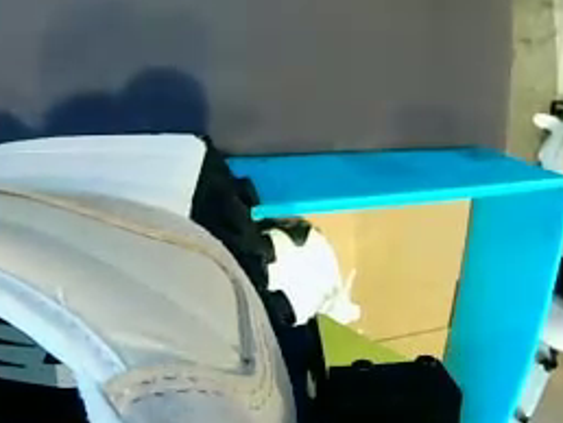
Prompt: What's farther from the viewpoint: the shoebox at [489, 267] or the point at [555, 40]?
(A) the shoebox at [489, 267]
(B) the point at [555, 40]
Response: B

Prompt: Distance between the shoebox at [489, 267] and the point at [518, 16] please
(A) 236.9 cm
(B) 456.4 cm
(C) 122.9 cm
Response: C

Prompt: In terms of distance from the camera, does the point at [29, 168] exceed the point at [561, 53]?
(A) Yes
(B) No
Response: B

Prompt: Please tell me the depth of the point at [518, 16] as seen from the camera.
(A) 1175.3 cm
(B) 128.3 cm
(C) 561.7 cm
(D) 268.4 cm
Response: B

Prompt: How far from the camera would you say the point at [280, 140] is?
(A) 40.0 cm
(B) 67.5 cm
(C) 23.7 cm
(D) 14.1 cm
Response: A

